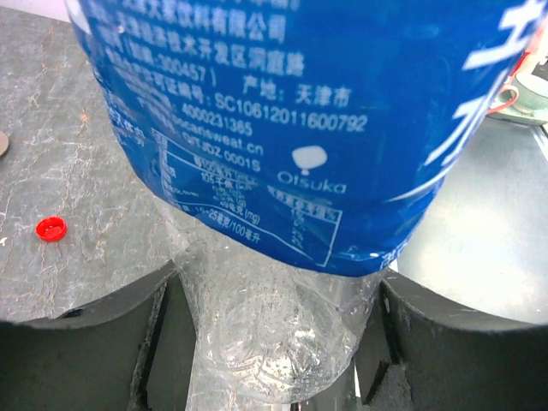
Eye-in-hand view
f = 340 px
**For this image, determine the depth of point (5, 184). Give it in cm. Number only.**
42.6

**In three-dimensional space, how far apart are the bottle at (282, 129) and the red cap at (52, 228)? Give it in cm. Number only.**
44.5

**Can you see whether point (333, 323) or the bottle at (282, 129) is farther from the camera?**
point (333, 323)

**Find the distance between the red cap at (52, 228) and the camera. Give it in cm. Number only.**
39.8

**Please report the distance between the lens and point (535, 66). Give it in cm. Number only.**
83.1

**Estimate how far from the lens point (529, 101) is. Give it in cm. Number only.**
75.1

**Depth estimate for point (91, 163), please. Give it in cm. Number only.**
47.2

